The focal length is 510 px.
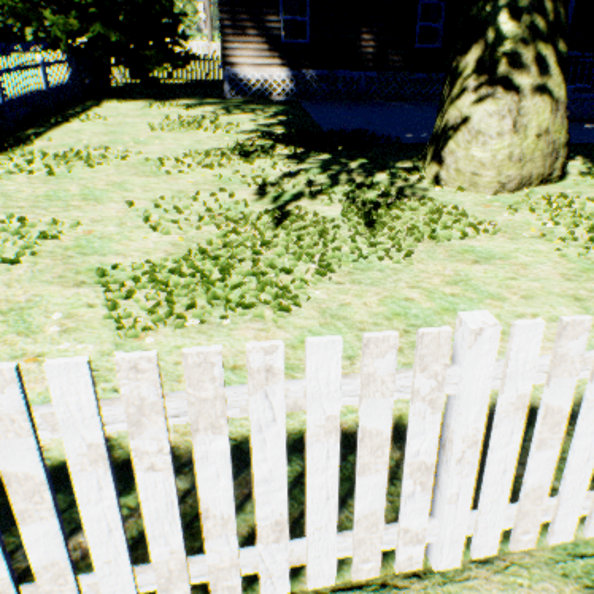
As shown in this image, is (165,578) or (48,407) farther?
(165,578)

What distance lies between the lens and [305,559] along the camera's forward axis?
222 cm

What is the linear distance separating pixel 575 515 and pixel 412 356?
5.62 ft

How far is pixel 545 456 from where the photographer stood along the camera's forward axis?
2.08 m

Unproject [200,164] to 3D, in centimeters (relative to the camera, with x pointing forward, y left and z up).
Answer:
(925, 168, 242)

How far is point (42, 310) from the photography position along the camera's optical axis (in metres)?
4.64

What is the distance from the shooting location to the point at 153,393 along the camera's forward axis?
5.63ft

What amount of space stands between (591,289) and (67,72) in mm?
16691

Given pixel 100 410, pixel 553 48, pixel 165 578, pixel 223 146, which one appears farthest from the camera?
pixel 223 146

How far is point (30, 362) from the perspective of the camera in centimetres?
395

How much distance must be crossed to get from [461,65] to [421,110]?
9129mm

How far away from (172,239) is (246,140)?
5983 mm

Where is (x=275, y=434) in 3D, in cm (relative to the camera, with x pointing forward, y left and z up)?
(185, 6, -48)

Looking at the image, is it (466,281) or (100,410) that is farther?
(466,281)

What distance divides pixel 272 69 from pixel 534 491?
1832 cm

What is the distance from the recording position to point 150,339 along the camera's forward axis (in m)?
4.12

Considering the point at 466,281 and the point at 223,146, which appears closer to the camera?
the point at 466,281

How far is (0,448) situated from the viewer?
5.74ft

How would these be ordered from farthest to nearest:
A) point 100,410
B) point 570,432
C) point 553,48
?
point 553,48, point 570,432, point 100,410

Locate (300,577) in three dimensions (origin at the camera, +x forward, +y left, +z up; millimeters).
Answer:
(2390, -35, -1243)

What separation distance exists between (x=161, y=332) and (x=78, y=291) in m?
1.18

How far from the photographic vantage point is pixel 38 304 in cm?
474

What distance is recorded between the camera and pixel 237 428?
10.7 feet
